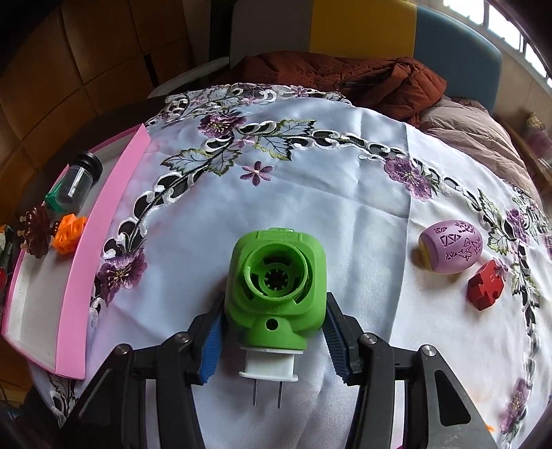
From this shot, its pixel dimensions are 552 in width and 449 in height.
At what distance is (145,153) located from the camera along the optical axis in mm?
219

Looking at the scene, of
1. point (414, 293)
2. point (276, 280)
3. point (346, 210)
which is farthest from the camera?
point (346, 210)

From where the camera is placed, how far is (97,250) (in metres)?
0.138

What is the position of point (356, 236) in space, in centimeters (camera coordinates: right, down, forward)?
(5.9, -0.4, 14.5)

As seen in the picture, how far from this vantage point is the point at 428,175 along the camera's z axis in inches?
7.13

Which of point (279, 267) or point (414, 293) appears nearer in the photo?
point (279, 267)

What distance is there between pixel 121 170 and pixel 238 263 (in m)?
0.188

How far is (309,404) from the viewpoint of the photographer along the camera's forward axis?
0.298 ft

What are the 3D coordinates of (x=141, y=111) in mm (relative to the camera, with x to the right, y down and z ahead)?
(-302, -297, 344)

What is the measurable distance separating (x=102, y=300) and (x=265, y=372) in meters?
0.146

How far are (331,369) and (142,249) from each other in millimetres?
159

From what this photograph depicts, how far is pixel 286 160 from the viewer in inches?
7.34

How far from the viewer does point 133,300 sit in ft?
0.395

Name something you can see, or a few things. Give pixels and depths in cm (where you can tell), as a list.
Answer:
- brown jacket (345, 79): 39.0 cm
- embroidered tablecloth (345, 193): 16.5 cm
- tray (93, 235): 13.2 cm
- red puzzle block (486, 290)

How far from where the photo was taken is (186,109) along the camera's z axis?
275 mm

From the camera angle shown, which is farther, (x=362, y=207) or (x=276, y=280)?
(x=362, y=207)

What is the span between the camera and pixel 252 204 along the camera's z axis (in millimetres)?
160

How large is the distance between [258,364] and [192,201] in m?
0.134
